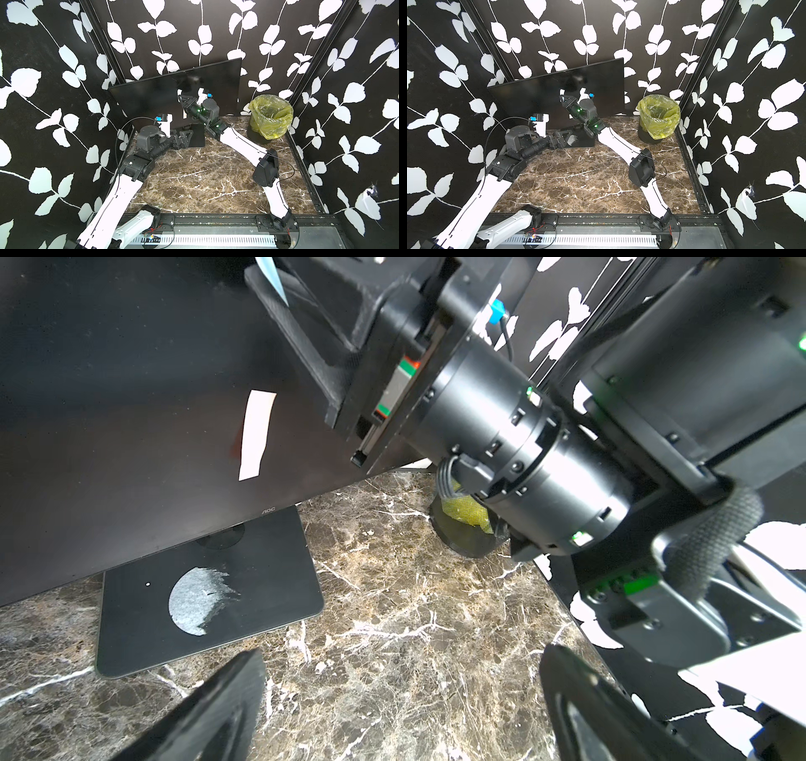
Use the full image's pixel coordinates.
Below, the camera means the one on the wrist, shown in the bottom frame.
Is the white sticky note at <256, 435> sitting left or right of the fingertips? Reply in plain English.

Measured against the claw, the white sticky note at <256, 435> lies left.

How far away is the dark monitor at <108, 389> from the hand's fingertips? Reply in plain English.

The straight-line distance between the gripper tips and the dark monitor at <108, 389> is 8.1 in.

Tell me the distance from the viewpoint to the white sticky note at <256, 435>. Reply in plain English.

As far as I can tell, the white sticky note at <256, 435> is 9.3 in from the camera.

